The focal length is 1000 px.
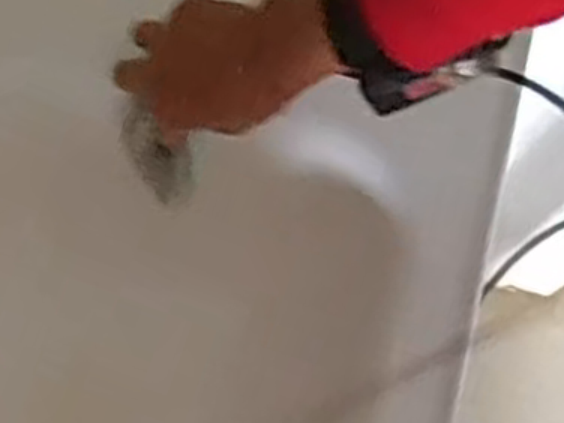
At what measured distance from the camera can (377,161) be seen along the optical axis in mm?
674

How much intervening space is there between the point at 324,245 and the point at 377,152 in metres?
0.08

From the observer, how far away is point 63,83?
0.69 metres

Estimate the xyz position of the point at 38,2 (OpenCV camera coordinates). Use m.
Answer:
(-0.162, -0.139, 0.667)

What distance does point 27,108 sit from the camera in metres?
0.69

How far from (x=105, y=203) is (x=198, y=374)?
0.14 meters

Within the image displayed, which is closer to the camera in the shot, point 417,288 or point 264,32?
point 264,32

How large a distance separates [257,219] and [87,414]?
186 mm

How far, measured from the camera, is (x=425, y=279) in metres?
0.71

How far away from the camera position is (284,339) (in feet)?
2.38

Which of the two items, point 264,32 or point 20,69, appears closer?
point 264,32

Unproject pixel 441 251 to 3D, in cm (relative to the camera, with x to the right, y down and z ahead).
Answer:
(10.8, 2.8, 70.2)

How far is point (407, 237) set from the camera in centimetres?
70.4

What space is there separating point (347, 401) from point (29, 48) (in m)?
0.33

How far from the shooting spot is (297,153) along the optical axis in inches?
26.57

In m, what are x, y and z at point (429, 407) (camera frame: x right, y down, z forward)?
(0.104, 0.138, 0.714)

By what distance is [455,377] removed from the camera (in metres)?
0.71

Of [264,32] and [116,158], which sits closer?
[264,32]

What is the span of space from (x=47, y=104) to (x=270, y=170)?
160 mm

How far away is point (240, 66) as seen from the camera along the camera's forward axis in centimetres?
54.3

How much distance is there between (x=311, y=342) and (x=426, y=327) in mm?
81
